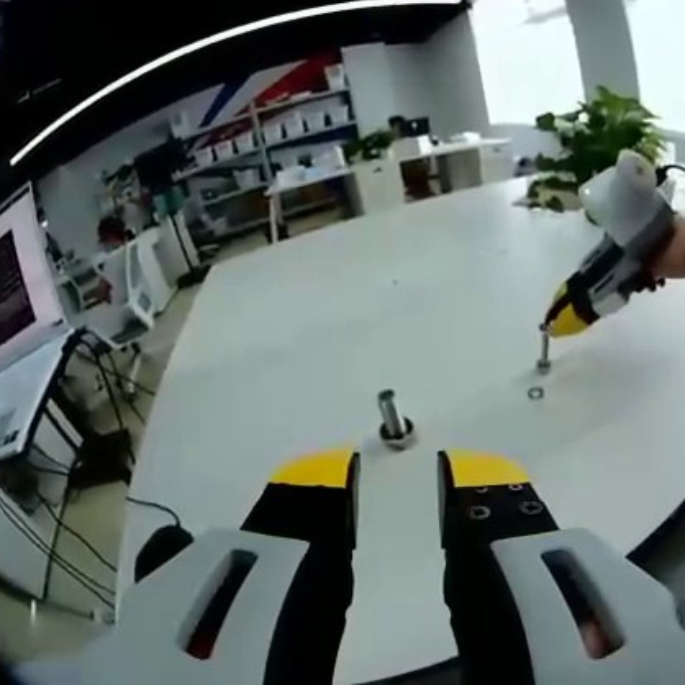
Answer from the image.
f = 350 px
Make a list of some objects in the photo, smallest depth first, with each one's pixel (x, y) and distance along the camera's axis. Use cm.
green potted plant: [590, 136], 75.6 cm
white office chair: [138, 310], 174.5 cm
white desk: [312, 176], 305.4 cm
green potted plant: [371, 146], 338.0 cm
white storage bin: [335, 76], 466.3 cm
white storage bin: [243, 143], 469.7 cm
white storage bin: [272, 133], 476.7 cm
white storage bin: [294, 125], 480.4 cm
white storage bin: [313, 120], 486.7 cm
white storage bin: [244, 179], 491.7 cm
white storage bin: [341, 113], 497.0 cm

